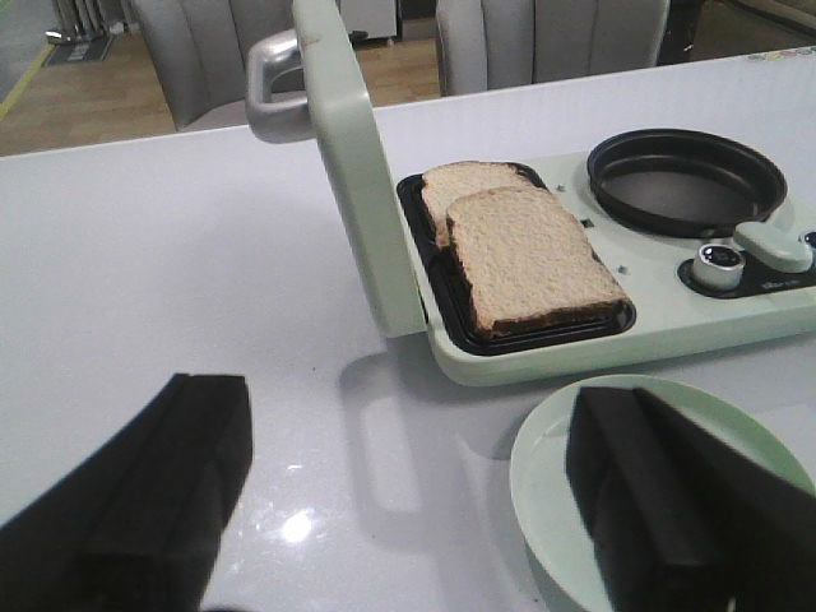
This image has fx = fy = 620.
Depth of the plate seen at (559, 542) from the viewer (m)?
0.373 m.
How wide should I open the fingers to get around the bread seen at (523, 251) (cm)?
9.9 cm.
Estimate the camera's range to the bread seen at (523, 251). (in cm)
46.8 cm.
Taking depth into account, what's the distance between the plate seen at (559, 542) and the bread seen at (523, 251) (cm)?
20.0 cm.
